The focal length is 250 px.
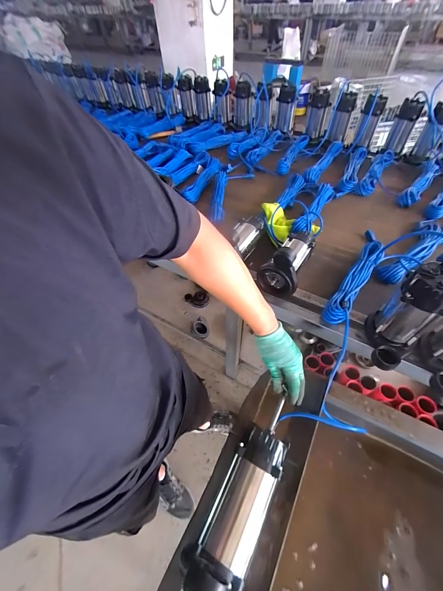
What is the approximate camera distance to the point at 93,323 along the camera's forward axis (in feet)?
0.77

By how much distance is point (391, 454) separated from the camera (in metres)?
0.60

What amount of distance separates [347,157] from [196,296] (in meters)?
1.15

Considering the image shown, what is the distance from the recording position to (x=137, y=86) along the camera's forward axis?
1.60 metres

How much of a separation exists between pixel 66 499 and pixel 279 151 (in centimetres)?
151.5

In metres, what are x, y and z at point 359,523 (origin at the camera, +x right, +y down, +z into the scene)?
(0.291, 0.478, 0.520)

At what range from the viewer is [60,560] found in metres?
0.97

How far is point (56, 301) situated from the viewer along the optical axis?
20.4 cm

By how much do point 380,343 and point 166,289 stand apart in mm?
1396

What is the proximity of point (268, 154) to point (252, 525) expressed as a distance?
1439mm

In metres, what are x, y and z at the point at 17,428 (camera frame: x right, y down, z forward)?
(-0.166, 0.108, 0.201)

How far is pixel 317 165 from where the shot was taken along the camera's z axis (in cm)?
111.3

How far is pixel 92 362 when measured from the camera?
0.764ft

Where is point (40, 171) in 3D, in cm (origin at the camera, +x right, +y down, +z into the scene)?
(-13.7, -9.4, 18.7)

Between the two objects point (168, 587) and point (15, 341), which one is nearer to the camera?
point (15, 341)

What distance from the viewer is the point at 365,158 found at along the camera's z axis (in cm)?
119.0

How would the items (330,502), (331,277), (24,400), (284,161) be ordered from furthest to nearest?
(284,161), (331,277), (330,502), (24,400)

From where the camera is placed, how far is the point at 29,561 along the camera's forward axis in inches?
38.29

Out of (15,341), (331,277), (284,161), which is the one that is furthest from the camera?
(284,161)

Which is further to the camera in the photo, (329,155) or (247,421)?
(329,155)

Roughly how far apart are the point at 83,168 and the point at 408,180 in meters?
1.44

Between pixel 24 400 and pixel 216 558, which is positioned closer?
pixel 24 400

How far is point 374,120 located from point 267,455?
1399 millimetres
